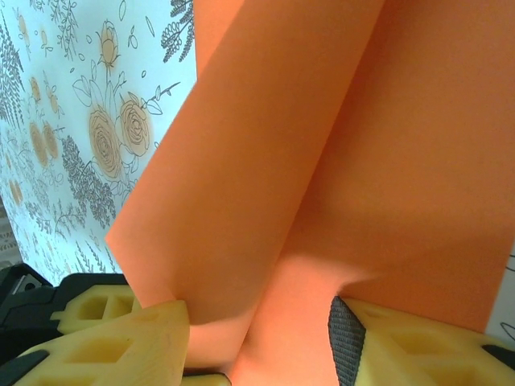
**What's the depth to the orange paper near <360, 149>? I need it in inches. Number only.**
3.0

